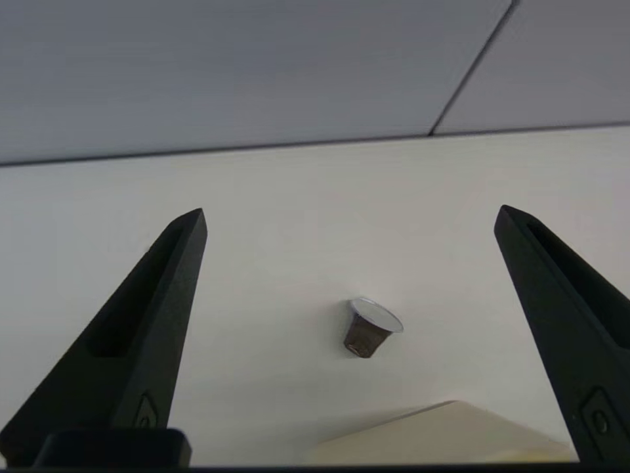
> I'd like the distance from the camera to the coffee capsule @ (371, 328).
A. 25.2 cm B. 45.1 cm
A.
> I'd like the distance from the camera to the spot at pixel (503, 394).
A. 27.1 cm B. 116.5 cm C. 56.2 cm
A.
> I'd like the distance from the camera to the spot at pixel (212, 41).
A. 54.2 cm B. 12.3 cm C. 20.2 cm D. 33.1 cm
C.
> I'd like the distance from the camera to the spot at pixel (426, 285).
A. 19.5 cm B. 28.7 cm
B.
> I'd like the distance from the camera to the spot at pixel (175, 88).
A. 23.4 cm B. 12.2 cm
A.
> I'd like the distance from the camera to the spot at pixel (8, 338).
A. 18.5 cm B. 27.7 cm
B.
